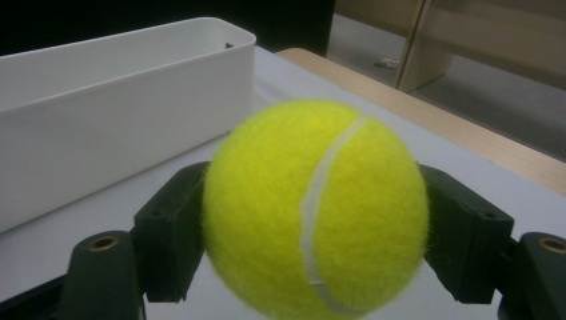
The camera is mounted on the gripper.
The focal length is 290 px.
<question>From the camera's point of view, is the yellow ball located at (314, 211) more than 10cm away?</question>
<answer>no</answer>
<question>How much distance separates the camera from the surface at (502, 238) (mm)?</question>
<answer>approx. 67mm</answer>
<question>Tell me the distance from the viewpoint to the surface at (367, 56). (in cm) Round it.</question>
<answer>approx. 214cm</answer>
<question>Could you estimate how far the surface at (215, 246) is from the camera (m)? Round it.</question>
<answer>approx. 0.08m</answer>
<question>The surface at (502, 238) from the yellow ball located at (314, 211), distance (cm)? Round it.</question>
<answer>approx. 4cm</answer>
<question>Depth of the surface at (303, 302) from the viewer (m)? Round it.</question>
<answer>approx. 0.07m</answer>
